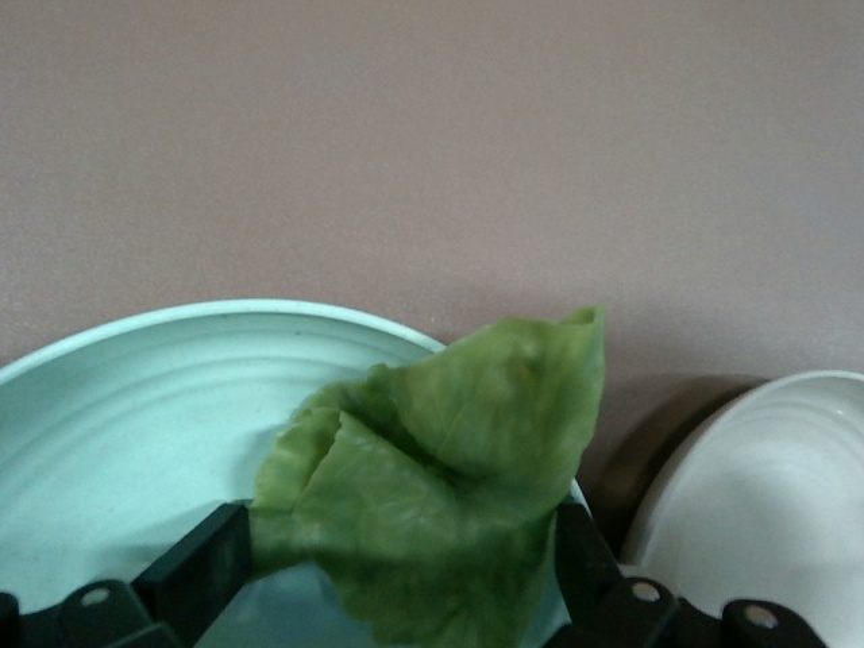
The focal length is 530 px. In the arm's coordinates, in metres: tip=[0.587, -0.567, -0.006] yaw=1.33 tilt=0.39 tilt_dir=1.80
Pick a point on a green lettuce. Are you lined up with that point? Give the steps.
Green lettuce: pixel (439, 493)
Spot straight below the gripper: (403, 527)
Error right in the picture ≈ 0.002 m
Error up in the picture ≈ 0.016 m
Picture right, in the arm's axes = (cos(yaw), sin(yaw)) = (cos(1.33), sin(1.33)) = (0.238, 0.971)
Picture up, in the arm's axes = (-sin(yaw), cos(yaw)) = (-0.971, 0.238)
Move = error right × picture right + error up × picture up = 0.002 × (0.238, 0.971) + 0.016 × (-0.971, 0.238) = (-0.015, 0.006) m
Target = tip + move = (0.587, -0.567) + (-0.015, 0.006) = (0.572, -0.561) m
Length of the move = √((-0.015)² + 0.006²) = 0.016 m
Lined up (within 0.02 m)? 0.016 < 0.02, so yes
